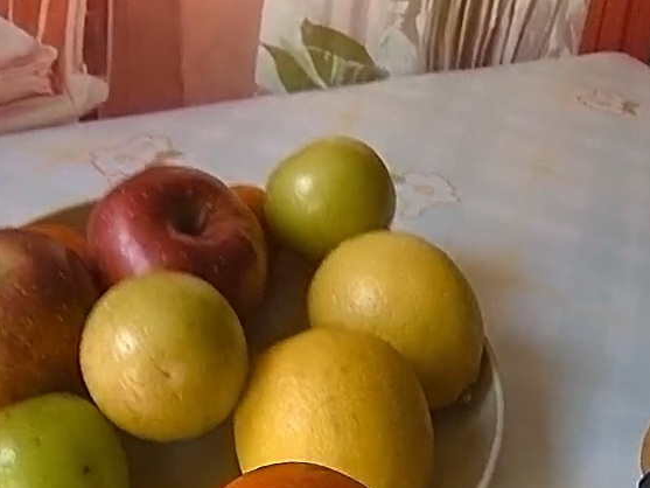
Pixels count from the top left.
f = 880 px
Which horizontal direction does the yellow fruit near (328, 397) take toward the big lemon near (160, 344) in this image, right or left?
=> left
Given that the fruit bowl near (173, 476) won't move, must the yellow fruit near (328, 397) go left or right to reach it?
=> left
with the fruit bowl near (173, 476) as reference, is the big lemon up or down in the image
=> up
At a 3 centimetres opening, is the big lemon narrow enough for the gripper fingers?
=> no
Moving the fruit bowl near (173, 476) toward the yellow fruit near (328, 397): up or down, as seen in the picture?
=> up
